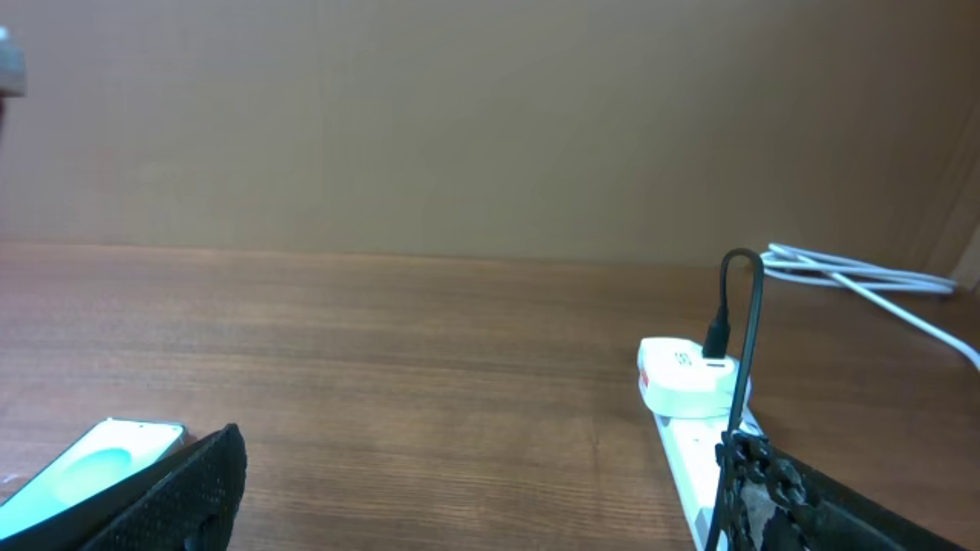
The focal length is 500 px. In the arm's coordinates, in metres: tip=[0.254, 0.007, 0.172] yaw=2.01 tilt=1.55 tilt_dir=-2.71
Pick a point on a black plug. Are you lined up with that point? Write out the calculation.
Black plug: at (717, 335)
Where the gripper would land if lowered vertically: below the image
Gap right in the image ≈ 0.165 m
Gap up in the image ≈ 0.223 m
Image right, in the arm's axes = (cos(yaw), sin(yaw)) = (cos(2.01), sin(2.01)) = (-0.425, 0.905)
Image up, in the arm's axes = (-sin(yaw), cos(yaw)) = (-0.905, -0.425)
Move = gap right × image right + gap up × image up = 0.165 × (-0.425, 0.905) + 0.223 × (-0.905, -0.425) = (-0.272, 0.055) m
Target = tip + move = (0.254, 0.007) + (-0.272, 0.055) = (-0.018, 0.062) m
Distance to move = √((-0.272)² + 0.055²) = 0.278 m
Lined up (within 0.02 m)? 0.278 ≥ 0.02, so no
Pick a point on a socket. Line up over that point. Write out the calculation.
Socket: at (686, 380)
Where the gripper would land if lowered vertically: below the image
Gap right in the image ≈ 0.141 m
Gap up in the image ≈ 0.203 m
Image right, in the arm's axes = (cos(yaw), sin(yaw)) = (cos(2.01), sin(2.01)) = (-0.425, 0.905)
Image up, in the arm's axes = (-sin(yaw), cos(yaw)) = (-0.905, -0.425)
Move = gap right × image right + gap up × image up = 0.141 × (-0.425, 0.905) + 0.203 × (-0.905, -0.425) = (-0.244, 0.041) m
Target = tip + move = (0.254, 0.007) + (-0.244, 0.041) = (0.010, 0.048) m
Distance to move = √((-0.244)² + 0.041²) = 0.247 m
Lined up before moving (within 0.02 m)? 0.247 ≥ 0.02, so no
